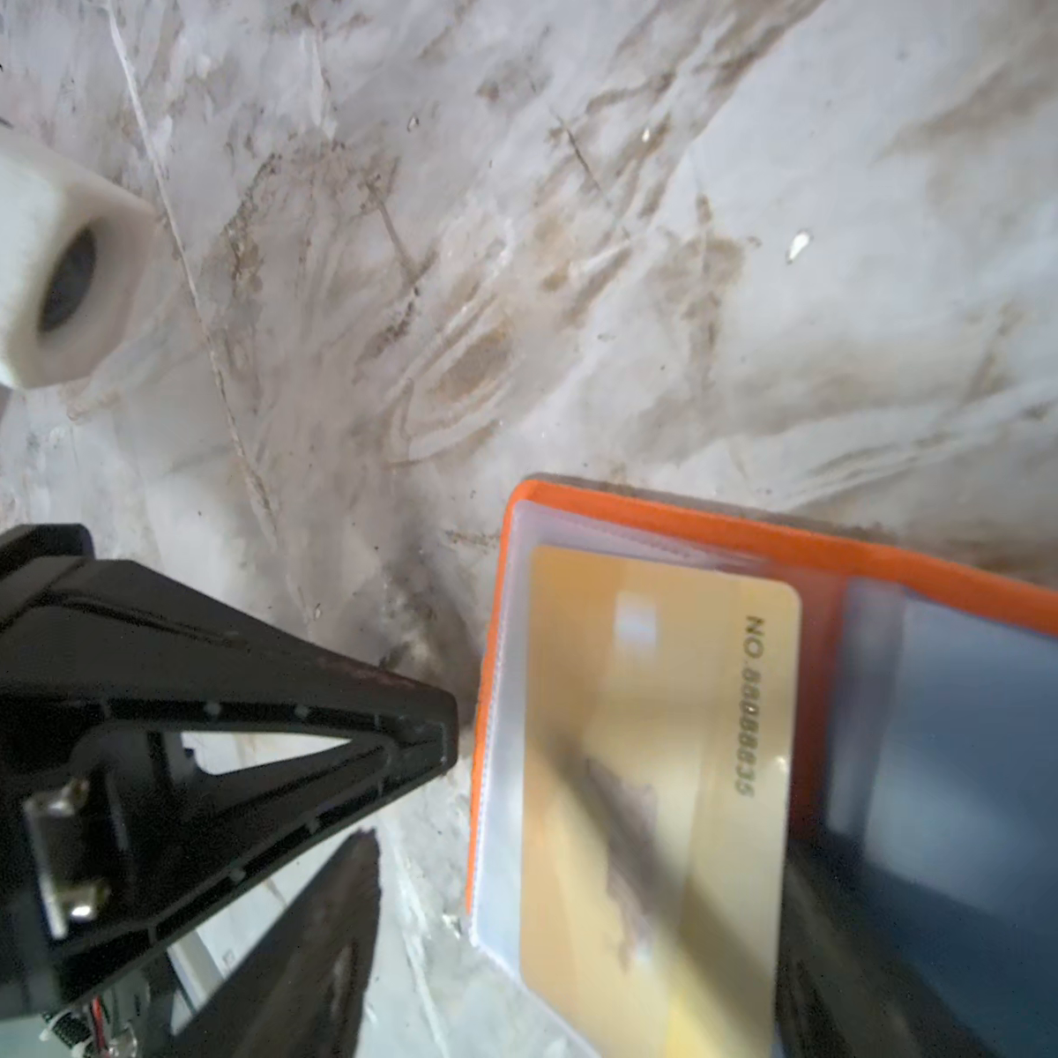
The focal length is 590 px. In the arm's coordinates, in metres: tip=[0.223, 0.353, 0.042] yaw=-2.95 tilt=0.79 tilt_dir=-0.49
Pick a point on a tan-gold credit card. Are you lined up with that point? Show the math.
Tan-gold credit card: pixel (663, 648)
Going straight down, the gripper lands at: (603, 836)
Gap right in the image: about 0.012 m
Gap up in the image: about 0.032 m
Image right, in the arm's axes = (cos(yaw), sin(yaw)) = (cos(-2.95), sin(-2.95)) = (-0.982, -0.190)
Image up, in the arm's axes = (-sin(yaw), cos(yaw)) = (0.190, -0.982)
Move = gap right * image right + gap up * image up = 0.012 * (-0.982, -0.190) + 0.032 * (0.190, -0.982) = (-0.006, -0.034) m
Target = tip + move = (0.223, 0.353) + (-0.006, -0.034) = (0.217, 0.319) m
Distance to move = sqrt((-0.006)^2 + (-0.034)^2) = 0.035 m
Lined up (within 0.02 m)? 0.035 >= 0.02, so no
